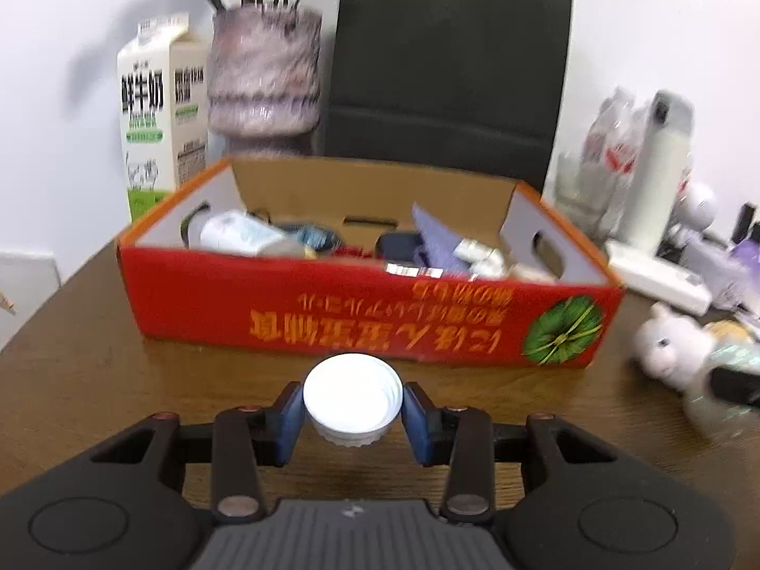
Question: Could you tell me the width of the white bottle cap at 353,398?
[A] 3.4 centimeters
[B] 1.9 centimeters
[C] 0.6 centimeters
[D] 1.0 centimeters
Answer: [A] 3.4 centimeters

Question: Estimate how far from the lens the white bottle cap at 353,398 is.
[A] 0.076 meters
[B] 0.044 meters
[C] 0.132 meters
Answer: [C] 0.132 meters

